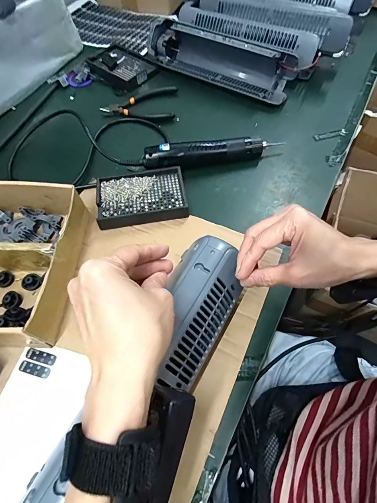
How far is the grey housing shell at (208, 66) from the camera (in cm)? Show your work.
Endpoints: (149, 35), (286, 83)
Physical size ~ 29.6 cm
Apparent size = sqrt((286 - 149)**2 + (83 - 35)**2) = 145 px
Focal length ~ 290 px
Distance from the camera = focal length * physical size / apparent size = 290 * 29.6 / 145 = 59.2 cm
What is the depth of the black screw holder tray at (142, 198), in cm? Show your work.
Endpoints: (96, 205), (184, 191)
Physical size ~ 13.9 cm
Apparent size = sqrt((184 - 96)**2 + (205 - 191)**2) = 89 px
Distance from the camera = focal length * physical size / apparent size = 290 * 13.9 / 89 = 45.3 cm
